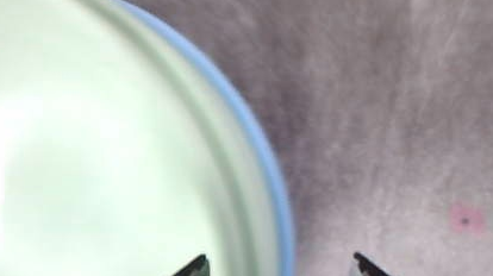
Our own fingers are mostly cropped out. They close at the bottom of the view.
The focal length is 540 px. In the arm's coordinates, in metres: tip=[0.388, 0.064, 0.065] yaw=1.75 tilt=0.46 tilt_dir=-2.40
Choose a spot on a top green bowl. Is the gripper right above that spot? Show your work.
Top green bowl: pixel (33, 179)
Spot straight below the gripper: (316, 243)
Offset right in the picture ≈ -0.094 m
Offset up in the picture ≈ 0.020 m
Picture right, in the arm's axes = (cos(yaw), sin(yaw)) = (cos(1.75), sin(1.75)) = (-0.178, 0.984)
Picture up, in the arm's axes = (-sin(yaw), cos(yaw)) = (-0.984, -0.178)
Move = offset right × picture right + offset up × picture up = -0.094 × (-0.178, 0.984) + 0.020 × (-0.984, -0.178) = (-0.003, -0.096) m
New position = tip + move = (0.388, 0.064) + (-0.003, -0.096) = (0.385, -0.032) m
Distance to move = √((-0.003)² + (-0.096)²) = 0.096 m
Lined up (within 0.02 m)? 0.096 ≥ 0.02, so no
